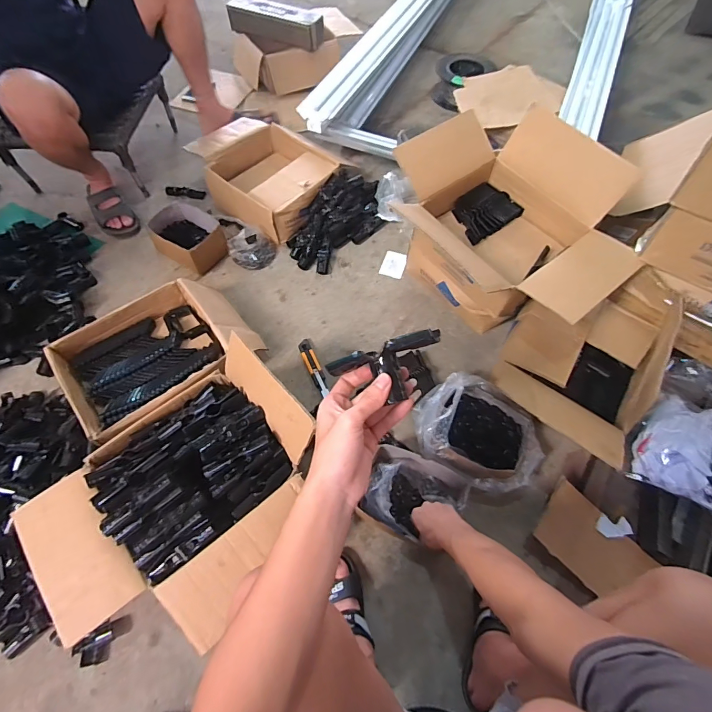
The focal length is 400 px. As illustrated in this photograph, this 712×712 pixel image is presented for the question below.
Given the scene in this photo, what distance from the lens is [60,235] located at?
117.8 cm

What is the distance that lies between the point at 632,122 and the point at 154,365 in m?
1.984

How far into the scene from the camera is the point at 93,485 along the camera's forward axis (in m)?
0.725

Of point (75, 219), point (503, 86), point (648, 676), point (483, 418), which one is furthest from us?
point (503, 86)

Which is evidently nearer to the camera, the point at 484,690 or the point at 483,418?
the point at 484,690

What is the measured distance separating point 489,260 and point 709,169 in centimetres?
42.5

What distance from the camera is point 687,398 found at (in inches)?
35.18

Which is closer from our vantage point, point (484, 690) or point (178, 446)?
point (484, 690)

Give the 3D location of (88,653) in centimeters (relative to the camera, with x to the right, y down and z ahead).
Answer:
(-48.3, 53.7, 71.3)

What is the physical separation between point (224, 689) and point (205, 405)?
52.3 centimetres

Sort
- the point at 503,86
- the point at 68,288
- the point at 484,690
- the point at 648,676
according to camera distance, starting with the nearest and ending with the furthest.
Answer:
the point at 648,676
the point at 484,690
the point at 68,288
the point at 503,86

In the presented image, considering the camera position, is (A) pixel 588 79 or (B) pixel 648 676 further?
(A) pixel 588 79

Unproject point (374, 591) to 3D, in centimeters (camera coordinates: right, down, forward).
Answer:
(3.7, 46.6, 78.0)

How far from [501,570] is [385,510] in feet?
0.906

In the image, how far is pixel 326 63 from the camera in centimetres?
153.4

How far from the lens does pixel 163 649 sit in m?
0.736

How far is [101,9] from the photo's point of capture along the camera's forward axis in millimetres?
1063

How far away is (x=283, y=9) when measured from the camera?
147.3 centimetres

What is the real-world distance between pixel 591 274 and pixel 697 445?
39.4 centimetres

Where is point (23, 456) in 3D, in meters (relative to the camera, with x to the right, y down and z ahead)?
(-0.700, 0.211, 0.831)

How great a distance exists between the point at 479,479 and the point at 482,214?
66.1cm

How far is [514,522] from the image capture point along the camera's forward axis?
82.2 centimetres

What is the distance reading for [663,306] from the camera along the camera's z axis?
0.886m
